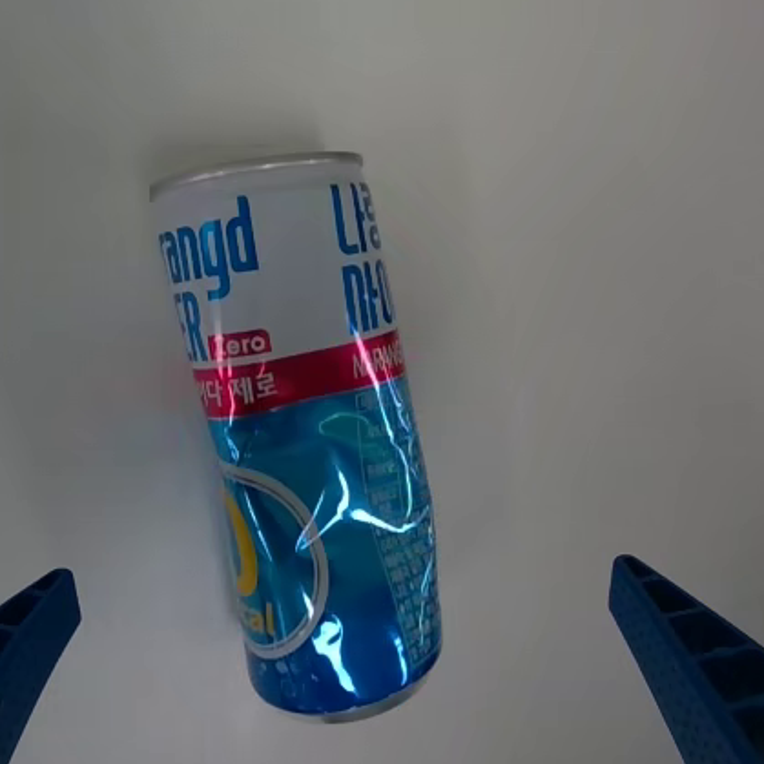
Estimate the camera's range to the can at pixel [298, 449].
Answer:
15.9 centimeters, roughly.
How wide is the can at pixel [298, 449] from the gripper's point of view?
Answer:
I'd estimate 4.9 centimeters.
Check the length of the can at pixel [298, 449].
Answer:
Roughly 12.9 centimeters.
